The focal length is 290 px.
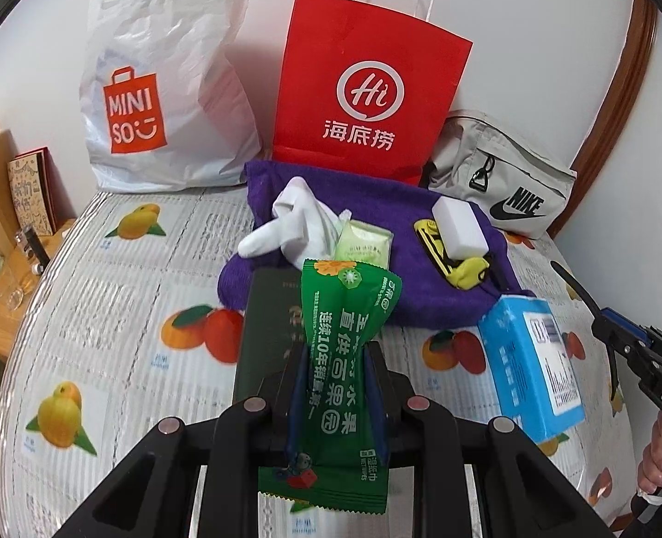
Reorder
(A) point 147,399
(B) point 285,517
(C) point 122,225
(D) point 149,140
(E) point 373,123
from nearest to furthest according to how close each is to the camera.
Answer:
1. (B) point 285,517
2. (A) point 147,399
3. (D) point 149,140
4. (C) point 122,225
5. (E) point 373,123

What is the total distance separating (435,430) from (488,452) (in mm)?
17

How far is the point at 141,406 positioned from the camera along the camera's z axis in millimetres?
168

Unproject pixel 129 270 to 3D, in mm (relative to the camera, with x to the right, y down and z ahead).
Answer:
(-212, 0, 244)

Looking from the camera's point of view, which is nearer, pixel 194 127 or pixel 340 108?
pixel 194 127

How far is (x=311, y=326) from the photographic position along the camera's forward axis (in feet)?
0.415

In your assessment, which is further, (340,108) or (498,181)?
(498,181)

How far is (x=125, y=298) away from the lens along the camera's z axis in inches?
8.82

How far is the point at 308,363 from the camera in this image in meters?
0.113

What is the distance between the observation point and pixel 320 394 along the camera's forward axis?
0.370 feet

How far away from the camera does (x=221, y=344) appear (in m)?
0.222

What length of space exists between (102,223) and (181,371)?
236 millimetres

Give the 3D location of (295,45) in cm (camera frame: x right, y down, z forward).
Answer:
(-4.3, -26.6, 25.8)

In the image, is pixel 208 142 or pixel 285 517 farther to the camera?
pixel 208 142

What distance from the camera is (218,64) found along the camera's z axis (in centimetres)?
22.4

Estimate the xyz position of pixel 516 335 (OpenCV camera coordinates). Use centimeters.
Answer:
(18.0, 6.4, 22.8)

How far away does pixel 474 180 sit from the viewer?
39.8 cm

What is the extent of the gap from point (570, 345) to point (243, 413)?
471 mm

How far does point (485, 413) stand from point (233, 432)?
0.264 m

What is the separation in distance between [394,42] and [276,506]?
1.532 ft

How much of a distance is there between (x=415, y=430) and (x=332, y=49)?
36.2 centimetres

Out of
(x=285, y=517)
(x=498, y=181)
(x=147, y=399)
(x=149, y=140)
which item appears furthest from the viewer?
(x=498, y=181)

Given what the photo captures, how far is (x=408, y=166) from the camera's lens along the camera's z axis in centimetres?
38.6
